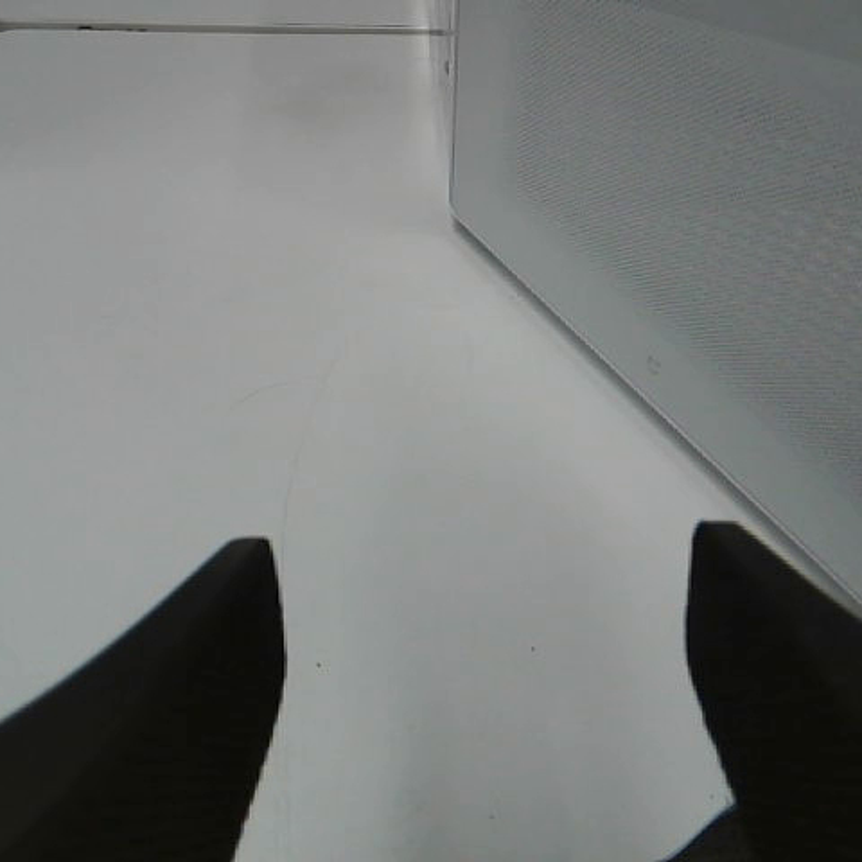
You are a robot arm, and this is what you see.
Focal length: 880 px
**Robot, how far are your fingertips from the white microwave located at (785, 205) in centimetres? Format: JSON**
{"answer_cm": 23}

